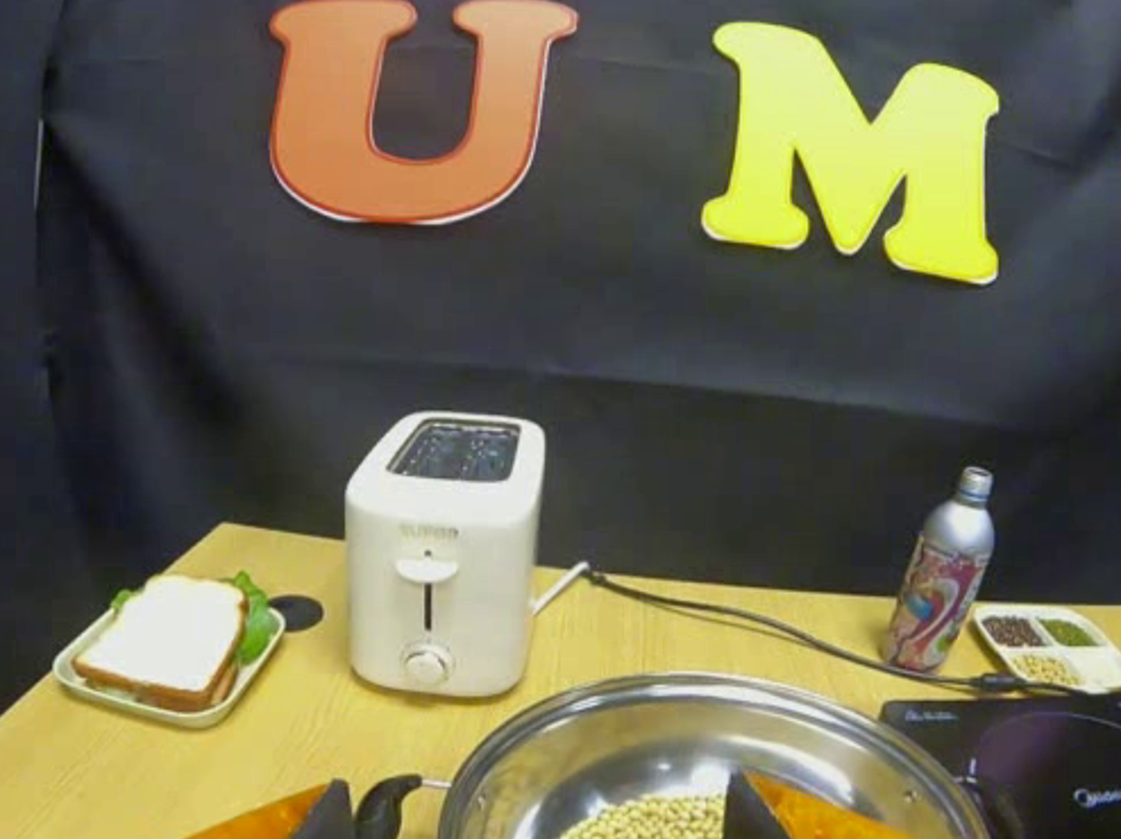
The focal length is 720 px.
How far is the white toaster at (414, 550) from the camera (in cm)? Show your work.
Physical size ≈ 11.5 cm
Edge pixels: (345, 545), (535, 561)
Apparent size = √((535 - 345)² + (561 - 545)²) = 191 px
Distance = focal length · physical size / apparent size = 720 · 11.5 / 191 = 43.4 cm
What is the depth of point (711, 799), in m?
0.367
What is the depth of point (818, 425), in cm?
71.7
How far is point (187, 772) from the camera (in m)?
0.355
